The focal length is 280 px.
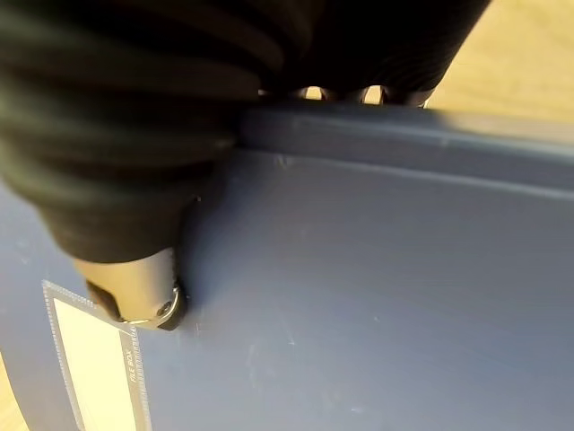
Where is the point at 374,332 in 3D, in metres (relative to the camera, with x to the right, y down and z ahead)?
(0.028, 0.029, 0.079)

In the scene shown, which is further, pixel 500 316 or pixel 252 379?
pixel 252 379

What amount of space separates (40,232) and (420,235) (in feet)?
0.417

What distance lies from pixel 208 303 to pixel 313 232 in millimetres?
47

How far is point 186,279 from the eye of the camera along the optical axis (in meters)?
0.096

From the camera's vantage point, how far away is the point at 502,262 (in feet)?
0.202

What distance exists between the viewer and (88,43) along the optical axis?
42 mm

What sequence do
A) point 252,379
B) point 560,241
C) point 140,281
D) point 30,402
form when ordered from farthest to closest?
point 30,402, point 252,379, point 140,281, point 560,241

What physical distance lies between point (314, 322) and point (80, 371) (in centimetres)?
11.9

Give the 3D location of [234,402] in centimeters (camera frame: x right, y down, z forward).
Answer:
(-1.5, 6.6, 10.8)

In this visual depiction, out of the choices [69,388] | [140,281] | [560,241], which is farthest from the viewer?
[69,388]

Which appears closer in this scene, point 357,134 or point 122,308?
point 357,134

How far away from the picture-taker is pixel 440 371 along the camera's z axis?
0.248 ft

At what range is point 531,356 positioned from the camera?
2.58 inches

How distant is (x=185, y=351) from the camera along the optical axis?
10.7 centimetres

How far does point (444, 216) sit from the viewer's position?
2.45 inches

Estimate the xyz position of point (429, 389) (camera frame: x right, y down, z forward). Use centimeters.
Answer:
(4.4, 4.5, 8.0)

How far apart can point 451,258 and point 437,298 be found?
11 mm

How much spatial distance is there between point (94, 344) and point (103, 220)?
8.2cm

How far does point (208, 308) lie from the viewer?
9.8 centimetres

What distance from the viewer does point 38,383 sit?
163mm

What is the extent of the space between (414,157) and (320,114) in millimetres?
22

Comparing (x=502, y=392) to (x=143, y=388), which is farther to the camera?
(x=143, y=388)
